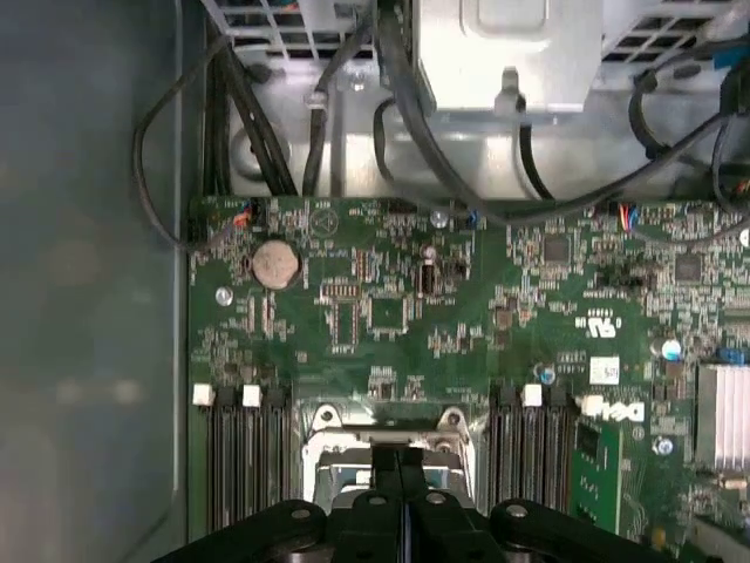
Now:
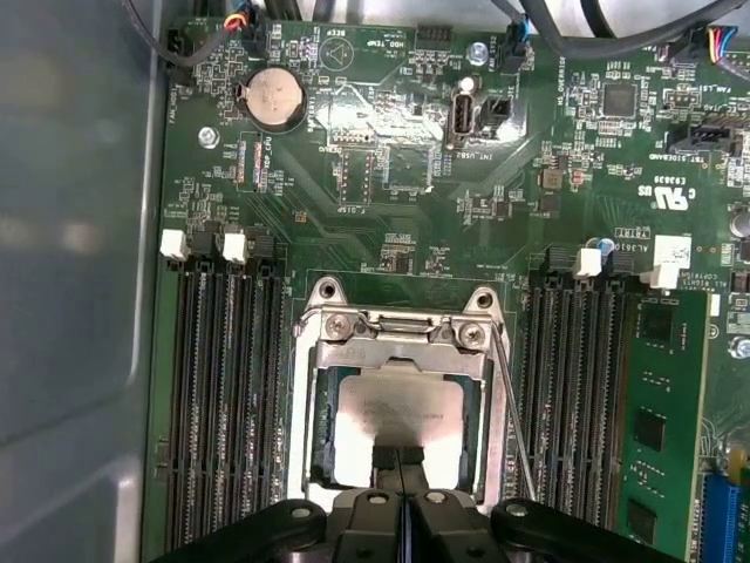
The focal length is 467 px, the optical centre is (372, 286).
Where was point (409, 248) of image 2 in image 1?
[391, 378]
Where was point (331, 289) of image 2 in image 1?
[329, 414]
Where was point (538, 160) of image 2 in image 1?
[492, 302]
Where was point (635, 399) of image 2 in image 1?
[576, 497]
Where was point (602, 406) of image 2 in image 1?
[552, 499]
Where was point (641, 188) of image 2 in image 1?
[577, 320]
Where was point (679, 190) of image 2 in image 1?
[608, 320]
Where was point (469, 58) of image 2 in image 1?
[433, 221]
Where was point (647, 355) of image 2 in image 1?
[582, 466]
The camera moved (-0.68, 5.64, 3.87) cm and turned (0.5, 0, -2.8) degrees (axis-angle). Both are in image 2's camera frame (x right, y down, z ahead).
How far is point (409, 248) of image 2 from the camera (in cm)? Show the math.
Same point in image 1: (391, 378)
Lens distortion: small
With the camera's turn undone = (391, 378) rotated by (-0.5, 0, 2.8) degrees = (386, 383)
Parallax in y = 383 - 248 = 135 px
Pixels from centre = 383 - 286 = 97 px
Depth = (focal length × move down - pixels from centre × move ahead) / parallax = (467 × 5.64 - 97 × 3.87) / 135 = (2633.88 - 375.39) / 135 = 2258.49 / 135 = 16.7 cm
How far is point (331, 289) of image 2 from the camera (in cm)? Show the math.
Same point in image 1: (329, 414)
Lens distortion: small
With the camera's turn undone = (329, 414) rotated by (-0.5, 0, 2.8) degrees = (323, 416)
Parallax in y = 416 - 289 = 127 px
Pixels from centre = 416 - 286 = 130 px
Depth = (focal length × move down - pixels from centre × move ahead) / parallax = (467 × 5.64 - 130 × 3.87) / 127 = (2633.88 - 503.1) / 127 = 2130.78 / 127 = 16.8 cm
